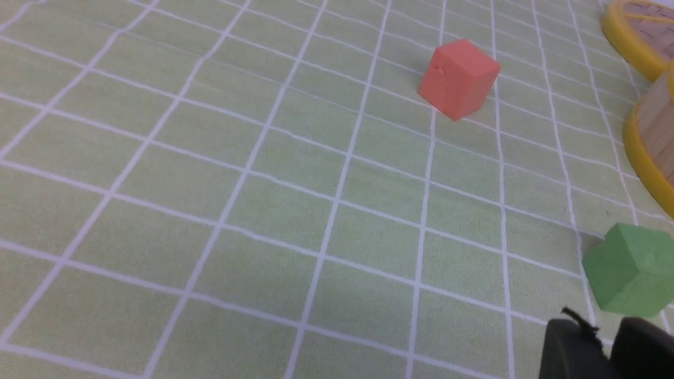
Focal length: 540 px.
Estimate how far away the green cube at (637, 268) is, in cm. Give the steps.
Real size ≈ 5.3 cm
Edge pixels: (597, 303), (672, 238)
Size in pixels = √((672 − 597)² + (303 − 238)²) = 99 px
Depth = focal length × real size ÷ size in pixels = 540 × 5.3 ÷ 99 = 28.9 cm
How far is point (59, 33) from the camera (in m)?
0.297
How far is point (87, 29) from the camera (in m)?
0.307
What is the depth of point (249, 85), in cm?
32.0
